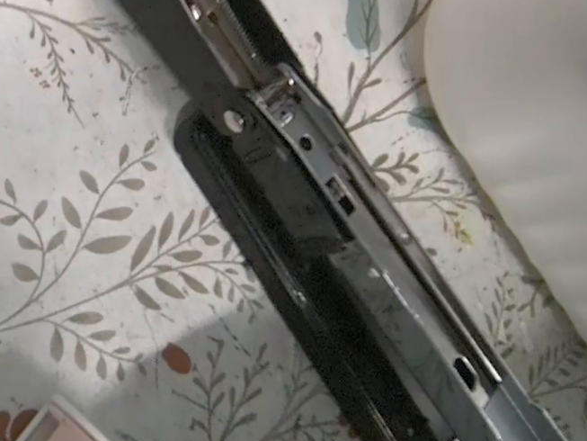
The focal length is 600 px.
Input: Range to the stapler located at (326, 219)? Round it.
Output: 6 in
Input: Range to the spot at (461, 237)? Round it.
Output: 9 in
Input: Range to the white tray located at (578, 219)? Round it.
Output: 9 in
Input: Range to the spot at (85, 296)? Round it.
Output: 6 in
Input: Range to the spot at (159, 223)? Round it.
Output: 7 in
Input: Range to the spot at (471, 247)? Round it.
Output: 9 in
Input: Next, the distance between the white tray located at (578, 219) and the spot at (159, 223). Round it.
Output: 5 in
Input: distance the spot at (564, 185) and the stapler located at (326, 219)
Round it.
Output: 3 in
